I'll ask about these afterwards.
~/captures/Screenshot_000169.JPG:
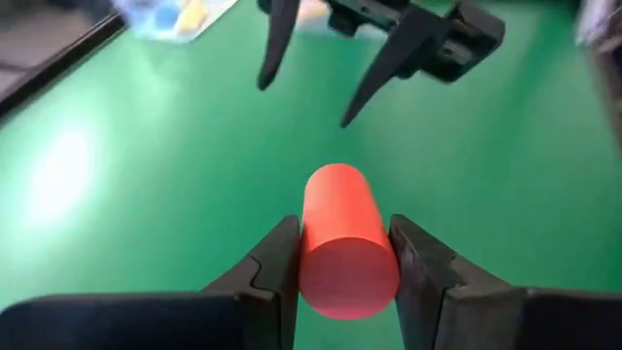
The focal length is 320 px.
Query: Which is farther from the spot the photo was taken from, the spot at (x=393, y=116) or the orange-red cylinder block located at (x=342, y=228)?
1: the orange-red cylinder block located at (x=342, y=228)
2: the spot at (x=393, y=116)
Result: 2
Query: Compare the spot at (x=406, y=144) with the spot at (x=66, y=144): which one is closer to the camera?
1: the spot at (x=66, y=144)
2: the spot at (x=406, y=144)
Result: 2
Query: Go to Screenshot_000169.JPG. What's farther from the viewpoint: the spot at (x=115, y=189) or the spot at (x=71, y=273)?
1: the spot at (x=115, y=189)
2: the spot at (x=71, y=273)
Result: 1
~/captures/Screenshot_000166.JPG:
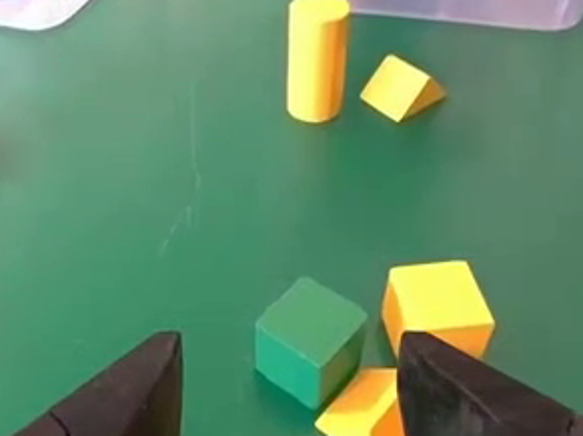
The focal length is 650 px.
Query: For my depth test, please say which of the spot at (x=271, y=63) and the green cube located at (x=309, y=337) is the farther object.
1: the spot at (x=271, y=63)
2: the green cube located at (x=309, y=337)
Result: 1
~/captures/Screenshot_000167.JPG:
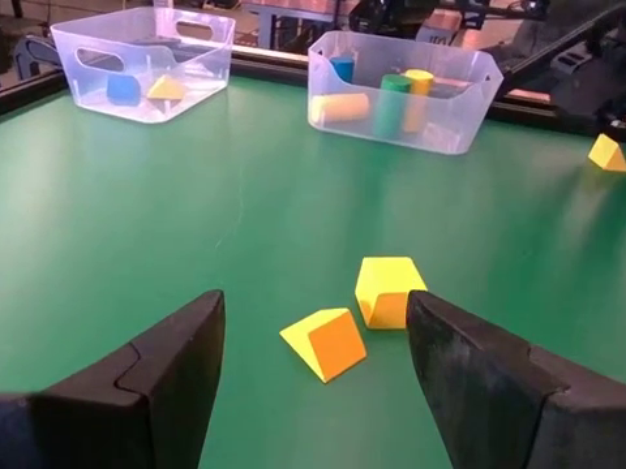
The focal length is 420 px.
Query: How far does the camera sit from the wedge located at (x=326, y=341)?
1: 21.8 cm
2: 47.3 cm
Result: 1
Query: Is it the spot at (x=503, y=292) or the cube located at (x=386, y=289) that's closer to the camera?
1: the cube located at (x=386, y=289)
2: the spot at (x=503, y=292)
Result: 1
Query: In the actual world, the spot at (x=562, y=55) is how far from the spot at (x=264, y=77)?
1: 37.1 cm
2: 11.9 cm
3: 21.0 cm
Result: 1
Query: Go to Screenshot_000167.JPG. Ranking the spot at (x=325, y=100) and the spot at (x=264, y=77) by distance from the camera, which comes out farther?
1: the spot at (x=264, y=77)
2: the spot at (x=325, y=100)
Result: 1
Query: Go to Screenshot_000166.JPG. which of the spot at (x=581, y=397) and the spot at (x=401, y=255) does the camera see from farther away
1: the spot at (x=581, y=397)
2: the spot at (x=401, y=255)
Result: 2
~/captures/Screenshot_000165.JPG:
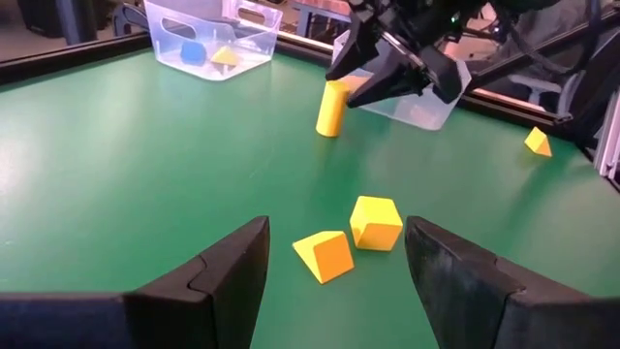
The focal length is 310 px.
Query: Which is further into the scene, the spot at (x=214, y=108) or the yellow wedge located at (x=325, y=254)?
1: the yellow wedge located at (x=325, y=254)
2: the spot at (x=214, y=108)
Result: 2
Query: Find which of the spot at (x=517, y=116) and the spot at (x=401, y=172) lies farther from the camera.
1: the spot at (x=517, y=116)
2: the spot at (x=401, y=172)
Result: 1
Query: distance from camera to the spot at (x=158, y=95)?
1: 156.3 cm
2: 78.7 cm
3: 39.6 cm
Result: 3
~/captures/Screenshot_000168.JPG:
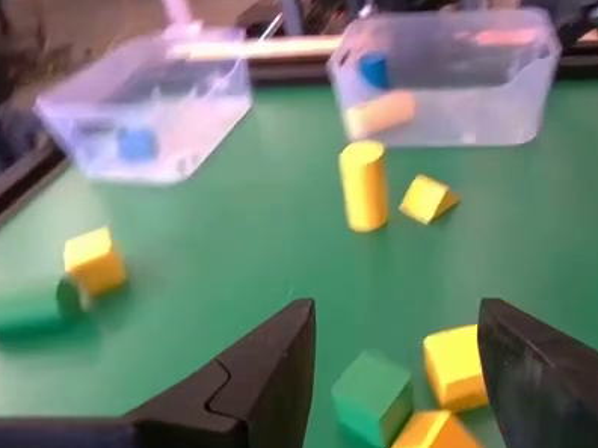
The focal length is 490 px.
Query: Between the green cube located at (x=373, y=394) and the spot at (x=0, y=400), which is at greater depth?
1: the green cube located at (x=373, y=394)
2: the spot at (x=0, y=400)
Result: 2
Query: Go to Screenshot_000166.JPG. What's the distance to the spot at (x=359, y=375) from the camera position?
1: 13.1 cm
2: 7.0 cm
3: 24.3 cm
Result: 3
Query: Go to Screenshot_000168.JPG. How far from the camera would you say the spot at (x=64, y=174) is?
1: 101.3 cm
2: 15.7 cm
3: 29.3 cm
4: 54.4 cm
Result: 4
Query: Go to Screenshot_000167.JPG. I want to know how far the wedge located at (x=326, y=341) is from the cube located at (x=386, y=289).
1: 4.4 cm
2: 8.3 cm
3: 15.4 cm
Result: 1
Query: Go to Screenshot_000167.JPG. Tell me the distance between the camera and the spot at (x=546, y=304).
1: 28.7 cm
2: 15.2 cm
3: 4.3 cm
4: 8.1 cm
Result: 1
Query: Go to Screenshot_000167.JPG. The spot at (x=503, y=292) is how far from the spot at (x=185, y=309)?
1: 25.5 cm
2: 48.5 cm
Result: 1
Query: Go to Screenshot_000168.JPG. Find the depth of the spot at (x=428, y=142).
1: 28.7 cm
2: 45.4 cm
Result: 2
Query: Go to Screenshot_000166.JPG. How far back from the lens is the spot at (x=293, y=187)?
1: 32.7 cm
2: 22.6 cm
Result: 1
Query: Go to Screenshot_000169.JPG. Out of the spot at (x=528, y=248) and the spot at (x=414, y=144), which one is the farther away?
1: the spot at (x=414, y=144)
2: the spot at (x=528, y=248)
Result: 1
